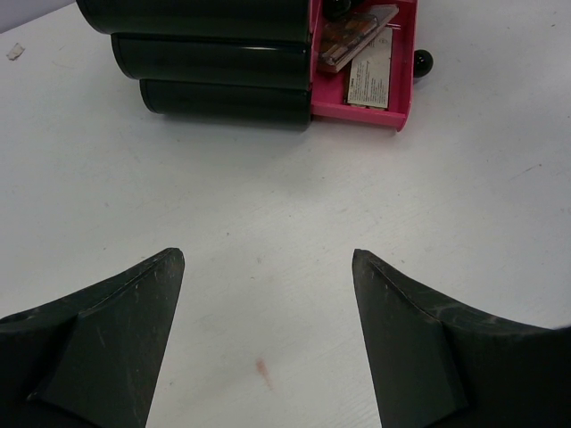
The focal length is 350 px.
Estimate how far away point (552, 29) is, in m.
0.422
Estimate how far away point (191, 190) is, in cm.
39.6
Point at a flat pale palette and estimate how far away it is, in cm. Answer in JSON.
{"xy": [383, 55], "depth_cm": 40.6}
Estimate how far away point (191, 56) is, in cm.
32.3
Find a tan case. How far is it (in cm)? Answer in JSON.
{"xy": [356, 30], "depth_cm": 40.1}
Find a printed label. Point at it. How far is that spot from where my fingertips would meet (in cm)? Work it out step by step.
Where the fingertips would meet: at (266, 257), depth ≈ 14.9 cm
Printed label: at (365, 89), depth ≈ 39.3 cm
Forward = object depth - fingertip depth = 39.3 - 14.9 = 24.4 cm
Right of the fingertips ≈ 10.3 cm
Down from the fingertips ≈ -16.1 cm
Straight-line distance = √(forward² + right² + down²) = √(24.4² + 10.3² + (-16.1)²) = 31.0 cm
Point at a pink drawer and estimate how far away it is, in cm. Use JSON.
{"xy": [361, 117], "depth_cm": 37.3}
